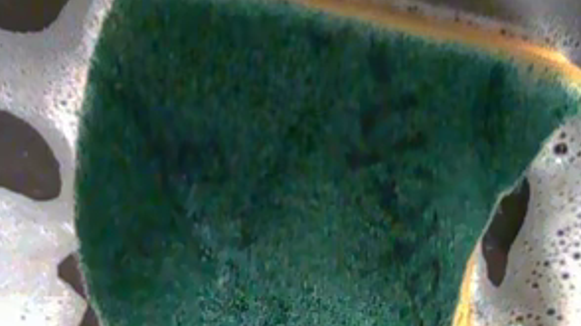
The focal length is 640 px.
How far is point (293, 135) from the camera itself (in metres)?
0.083

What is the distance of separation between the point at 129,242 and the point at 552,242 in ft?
0.243

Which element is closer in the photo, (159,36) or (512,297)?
(159,36)

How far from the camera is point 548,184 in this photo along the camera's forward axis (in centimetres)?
11.1

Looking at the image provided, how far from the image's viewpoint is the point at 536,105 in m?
0.080

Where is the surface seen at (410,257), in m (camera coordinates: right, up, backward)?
(0.016, -0.013, -0.087)

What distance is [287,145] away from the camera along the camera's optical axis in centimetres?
8.3

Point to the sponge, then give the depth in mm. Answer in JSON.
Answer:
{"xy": [291, 226], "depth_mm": 87}

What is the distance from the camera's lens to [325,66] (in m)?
0.080

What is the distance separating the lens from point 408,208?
0.085 meters

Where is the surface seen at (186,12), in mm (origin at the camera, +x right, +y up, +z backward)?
(-13, 18, -79)

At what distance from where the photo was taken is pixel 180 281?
0.090 metres

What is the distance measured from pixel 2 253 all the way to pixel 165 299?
0.154 feet

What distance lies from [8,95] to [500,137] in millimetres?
82

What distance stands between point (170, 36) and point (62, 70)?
3.9 cm

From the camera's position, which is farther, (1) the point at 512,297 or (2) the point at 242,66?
(1) the point at 512,297

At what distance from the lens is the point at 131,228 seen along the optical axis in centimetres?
8.8
